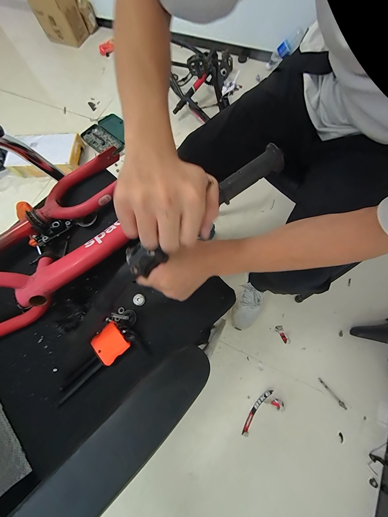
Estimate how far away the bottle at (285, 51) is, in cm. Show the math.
Edge pixels: (265, 66), (304, 31)
Actual size ~ 29.1 cm
Size in the image = sqrt((304 - 265)**2 + (66 - 31)**2) = 52 px
Focal length ~ 200 px
Distance = focal length * actual size / size in the image = 200 * 29.1 / 52 = 111.9 cm
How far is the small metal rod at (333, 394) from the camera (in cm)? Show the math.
Edge pixels: (317, 378), (347, 409)
Actual size ~ 15.0 cm
Size in the image = sqrt((347 - 317)**2 + (409 - 378)**2) = 43 px
Distance = focal length * actual size / size in the image = 200 * 15.0 / 43 = 69.8 cm
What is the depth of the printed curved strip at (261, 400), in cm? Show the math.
Edge pixels: (241, 433), (283, 401)
Actual size ~ 18.3 cm
Size in the image = sqrt((283 - 241)**2 + (433 - 401)**2) = 53 px
Distance = focal length * actual size / size in the image = 200 * 18.3 / 53 = 69.1 cm
